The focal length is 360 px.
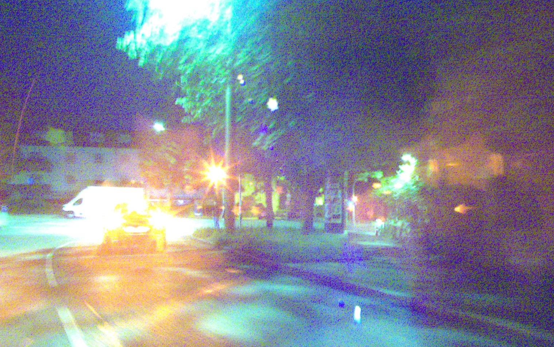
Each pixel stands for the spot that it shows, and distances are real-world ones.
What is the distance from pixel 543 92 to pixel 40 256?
499 inches

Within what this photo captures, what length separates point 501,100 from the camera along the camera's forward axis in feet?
22.7

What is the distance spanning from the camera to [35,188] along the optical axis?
4542cm

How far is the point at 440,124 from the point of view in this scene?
32.8ft

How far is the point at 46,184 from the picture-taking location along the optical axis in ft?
149

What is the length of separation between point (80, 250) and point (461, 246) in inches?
498

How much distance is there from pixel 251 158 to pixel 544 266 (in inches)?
568

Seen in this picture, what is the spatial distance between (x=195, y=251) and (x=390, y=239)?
47.0 ft

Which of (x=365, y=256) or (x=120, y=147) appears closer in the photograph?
(x=365, y=256)

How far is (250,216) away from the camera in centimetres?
6637

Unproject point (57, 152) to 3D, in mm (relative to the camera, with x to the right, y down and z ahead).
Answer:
(-27296, -2487, 46021)

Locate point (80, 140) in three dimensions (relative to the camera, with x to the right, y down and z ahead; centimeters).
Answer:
(-2637, -430, 4970)

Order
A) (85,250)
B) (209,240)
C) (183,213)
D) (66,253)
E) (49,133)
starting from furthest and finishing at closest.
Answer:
(49,133) → (183,213) → (209,240) → (85,250) → (66,253)

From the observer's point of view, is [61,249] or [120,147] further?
[120,147]

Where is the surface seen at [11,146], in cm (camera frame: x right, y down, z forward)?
(-2396, -229, 3355)

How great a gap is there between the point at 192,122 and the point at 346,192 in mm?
9249

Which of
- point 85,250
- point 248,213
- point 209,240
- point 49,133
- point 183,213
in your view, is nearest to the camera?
point 85,250

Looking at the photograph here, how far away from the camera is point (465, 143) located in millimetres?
8345

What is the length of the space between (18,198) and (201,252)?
4207 cm

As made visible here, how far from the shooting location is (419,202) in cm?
1364

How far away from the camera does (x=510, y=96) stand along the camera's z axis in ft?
20.8

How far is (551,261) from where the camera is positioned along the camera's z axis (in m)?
7.28

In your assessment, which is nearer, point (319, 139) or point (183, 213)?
point (319, 139)
